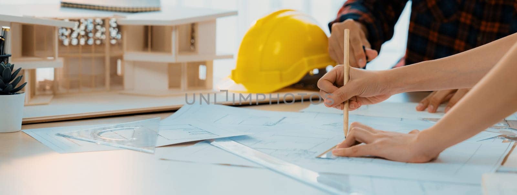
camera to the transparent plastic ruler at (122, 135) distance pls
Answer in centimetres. Estimated at 129.5 centimetres.
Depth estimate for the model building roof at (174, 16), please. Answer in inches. 69.1 inches.
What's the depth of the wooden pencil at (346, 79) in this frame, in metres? Around 1.268 metres.
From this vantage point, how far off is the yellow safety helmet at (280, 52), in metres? Around 1.779 metres.
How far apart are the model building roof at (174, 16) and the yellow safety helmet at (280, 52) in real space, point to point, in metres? About 0.260 metres apart.
